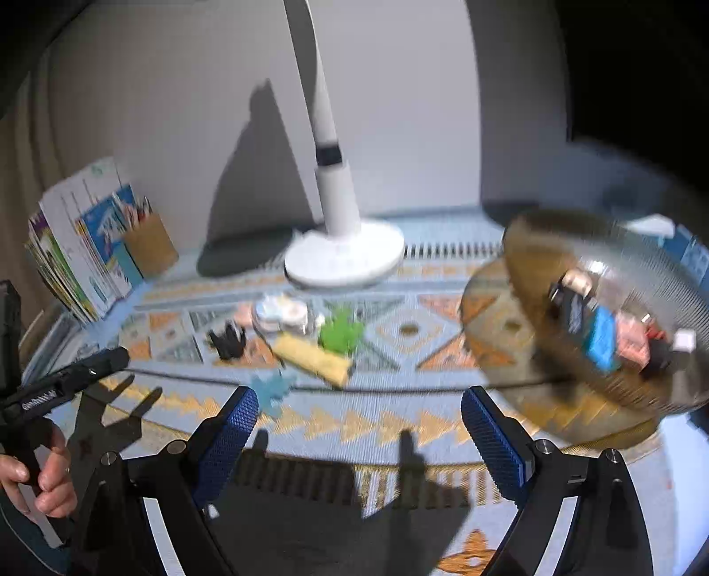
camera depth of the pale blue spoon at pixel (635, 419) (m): not visible
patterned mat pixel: (399, 421)
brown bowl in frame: yep
